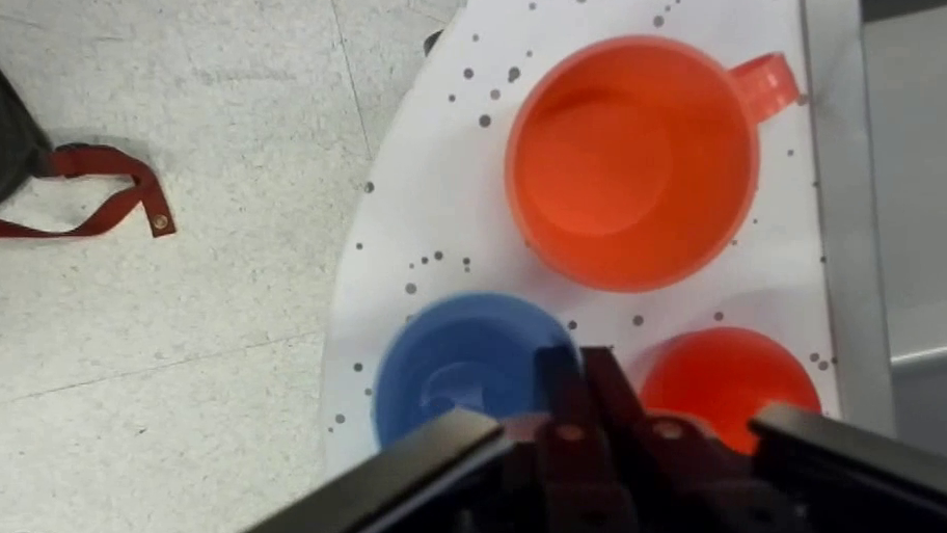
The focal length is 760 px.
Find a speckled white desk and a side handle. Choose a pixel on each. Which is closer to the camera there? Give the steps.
Speckled white desk: at (434, 211), depth ≈ 21.5 cm
Side handle: at (768, 86), depth ≈ 17.3 cm
Compare the depths: 17.3 < 21.5
Closer: side handle
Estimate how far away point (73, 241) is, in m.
0.785
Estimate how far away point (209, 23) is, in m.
0.738
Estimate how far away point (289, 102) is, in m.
0.754
